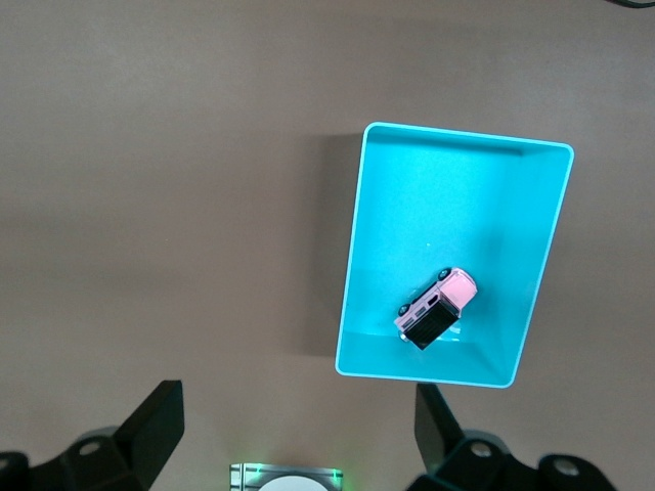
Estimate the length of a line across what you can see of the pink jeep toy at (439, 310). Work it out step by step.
Physical span ≈ 5.9 cm
Opposite edges: (423, 292), (451, 324)
Apparent span = √((451 - 423)² + (324 - 292)²) = 43 px
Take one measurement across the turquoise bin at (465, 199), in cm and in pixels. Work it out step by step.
Physical span ≈ 24.8 cm
Opposite edges: (350, 246), (543, 270)
Apparent span = √((543 - 350)² + (270 - 246)²) = 194 px
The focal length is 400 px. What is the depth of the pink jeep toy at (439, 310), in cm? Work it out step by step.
Distance = focal length × physical span / apparent span = 400 × 5.9 / 43 = 54.9 cm
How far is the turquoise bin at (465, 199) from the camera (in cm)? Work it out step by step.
Distance = focal length × physical span / apparent span = 400 × 24.8 / 194 = 51.1 cm
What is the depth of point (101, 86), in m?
0.51
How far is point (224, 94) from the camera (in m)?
0.51
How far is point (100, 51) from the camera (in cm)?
49.9
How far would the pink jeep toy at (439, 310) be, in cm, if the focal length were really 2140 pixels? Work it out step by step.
Distance = focal length × physical span / apparent span = 2140 × 5.9 / 43 = 293.6 cm
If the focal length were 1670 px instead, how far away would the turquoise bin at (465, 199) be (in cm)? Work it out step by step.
Distance = focal length × physical span / apparent span = 1670 × 24.8 / 194 = 213.5 cm
